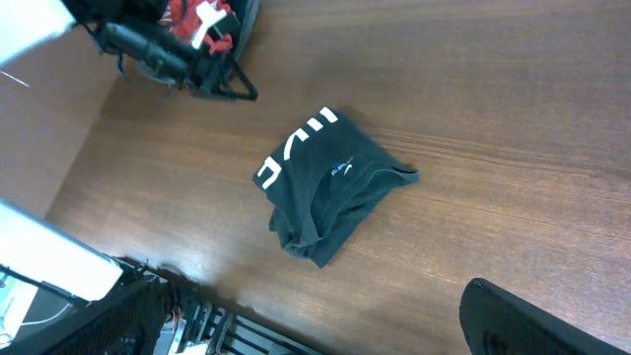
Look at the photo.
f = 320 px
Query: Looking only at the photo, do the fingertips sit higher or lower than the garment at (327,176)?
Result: lower
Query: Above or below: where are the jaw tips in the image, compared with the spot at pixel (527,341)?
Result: above
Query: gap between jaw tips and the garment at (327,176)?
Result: 41.0 centimetres
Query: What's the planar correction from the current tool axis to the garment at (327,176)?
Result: right: 2.1 centimetres / down: 13.7 centimetres
